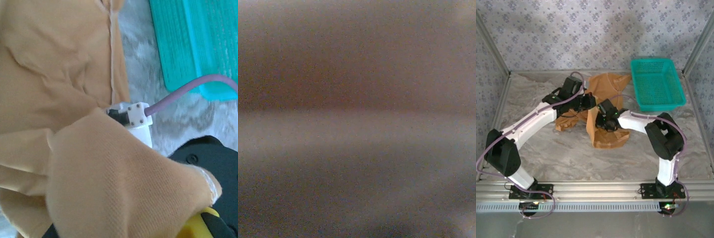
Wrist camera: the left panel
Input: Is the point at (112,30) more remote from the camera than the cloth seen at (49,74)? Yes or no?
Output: yes
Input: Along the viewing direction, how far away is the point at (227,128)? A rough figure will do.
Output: I'd say 0.52 meters.
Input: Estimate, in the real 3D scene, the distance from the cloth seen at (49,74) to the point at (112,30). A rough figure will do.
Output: It comes to 0.14 meters.
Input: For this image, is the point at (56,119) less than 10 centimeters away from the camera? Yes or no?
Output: no
